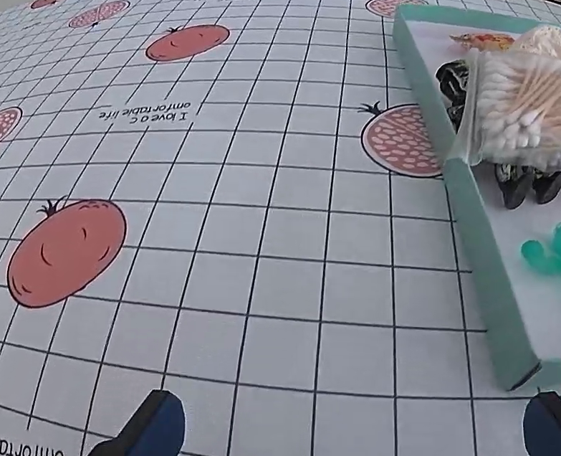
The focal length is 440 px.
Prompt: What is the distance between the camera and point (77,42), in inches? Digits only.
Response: 14.3

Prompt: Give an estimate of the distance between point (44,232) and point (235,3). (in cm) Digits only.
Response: 28.2

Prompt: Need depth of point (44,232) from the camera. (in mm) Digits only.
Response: 206

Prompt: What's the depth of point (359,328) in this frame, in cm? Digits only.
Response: 16.0

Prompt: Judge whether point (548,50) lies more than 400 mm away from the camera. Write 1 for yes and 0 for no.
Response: 0

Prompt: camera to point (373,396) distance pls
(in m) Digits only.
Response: 0.142

